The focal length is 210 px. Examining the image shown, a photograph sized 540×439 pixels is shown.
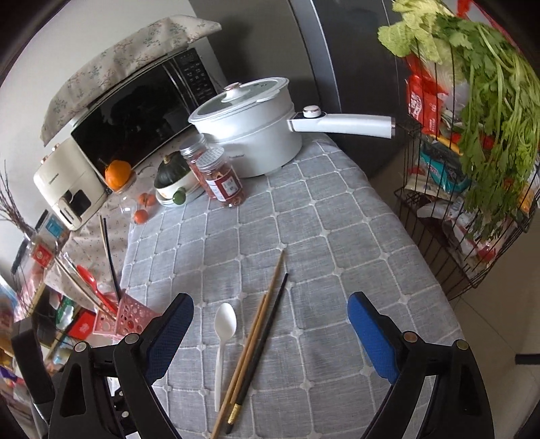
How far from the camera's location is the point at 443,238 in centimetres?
32.5

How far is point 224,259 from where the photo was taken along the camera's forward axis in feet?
1.131

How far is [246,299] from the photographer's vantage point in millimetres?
289

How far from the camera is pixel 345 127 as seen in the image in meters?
0.320

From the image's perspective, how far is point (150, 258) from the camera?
408 millimetres

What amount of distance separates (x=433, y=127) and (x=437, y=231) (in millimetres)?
222

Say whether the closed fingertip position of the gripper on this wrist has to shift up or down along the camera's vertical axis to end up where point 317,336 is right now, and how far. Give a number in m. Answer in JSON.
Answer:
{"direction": "down", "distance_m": 0.083}

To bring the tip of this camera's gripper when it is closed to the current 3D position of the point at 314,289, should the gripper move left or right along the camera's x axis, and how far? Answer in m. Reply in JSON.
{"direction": "right", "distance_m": 0.056}

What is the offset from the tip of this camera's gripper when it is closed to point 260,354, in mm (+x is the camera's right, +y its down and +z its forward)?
(-15, 110, 105)

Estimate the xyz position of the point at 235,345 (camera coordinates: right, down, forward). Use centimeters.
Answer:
(-4.9, 14.5, 25.0)

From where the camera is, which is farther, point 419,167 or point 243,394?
point 419,167

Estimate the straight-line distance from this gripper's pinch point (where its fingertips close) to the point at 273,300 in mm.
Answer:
156

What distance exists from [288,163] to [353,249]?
259 millimetres

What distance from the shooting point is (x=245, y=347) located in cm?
24.0

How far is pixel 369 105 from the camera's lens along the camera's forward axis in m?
0.498

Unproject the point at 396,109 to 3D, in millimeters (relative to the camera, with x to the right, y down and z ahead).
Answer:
(496, -509, 602)

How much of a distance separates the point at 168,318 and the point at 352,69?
631 millimetres

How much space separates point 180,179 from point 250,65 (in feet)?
1.634

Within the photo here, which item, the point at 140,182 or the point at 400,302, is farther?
the point at 140,182

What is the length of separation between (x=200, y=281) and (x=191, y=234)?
0.388 ft

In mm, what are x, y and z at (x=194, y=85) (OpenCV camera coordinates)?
(-226, -449, 461)

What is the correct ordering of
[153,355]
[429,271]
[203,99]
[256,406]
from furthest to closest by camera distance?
[203,99] > [429,271] > [256,406] > [153,355]

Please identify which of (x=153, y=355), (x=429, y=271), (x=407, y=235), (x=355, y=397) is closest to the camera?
(x=153, y=355)

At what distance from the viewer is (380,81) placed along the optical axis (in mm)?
468

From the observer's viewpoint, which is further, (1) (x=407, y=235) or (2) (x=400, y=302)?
(1) (x=407, y=235)

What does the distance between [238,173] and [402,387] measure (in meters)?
0.442

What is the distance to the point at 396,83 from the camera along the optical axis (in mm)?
524
